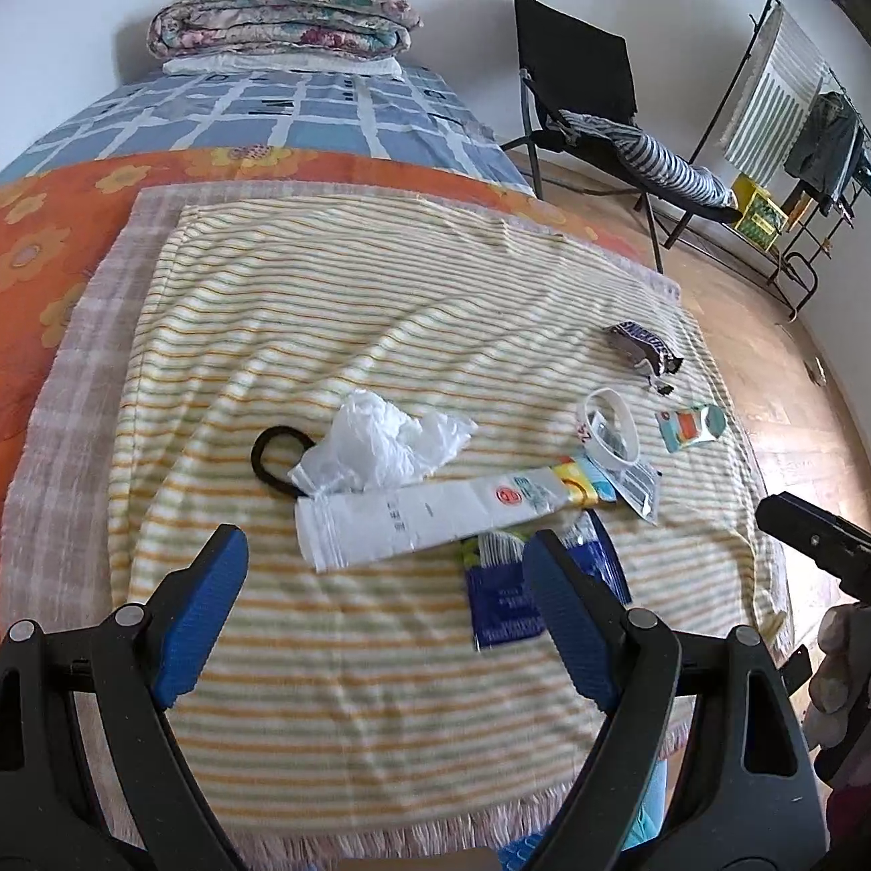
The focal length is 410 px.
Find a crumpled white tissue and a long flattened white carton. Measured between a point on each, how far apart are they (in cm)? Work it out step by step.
Crumpled white tissue: at (387, 443), depth ≈ 19.7 cm
Long flattened white carton: at (427, 516), depth ≈ 19.7 cm
Difference across the image ≈ 4.1 cm
Depth difference = 19.7 - 19.7 = 0.0 cm
Distance = sqrt(difference across the image^2 + depth difference^2) = sqrt(4.1^2 + 0.0^2) = 4.1 cm
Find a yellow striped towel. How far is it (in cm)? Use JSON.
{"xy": [313, 322], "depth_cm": 26.5}
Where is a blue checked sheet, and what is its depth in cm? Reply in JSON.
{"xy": [280, 114], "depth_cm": 57.4}
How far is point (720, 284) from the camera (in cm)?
135.7
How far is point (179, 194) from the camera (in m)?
0.31
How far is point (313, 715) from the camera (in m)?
0.15
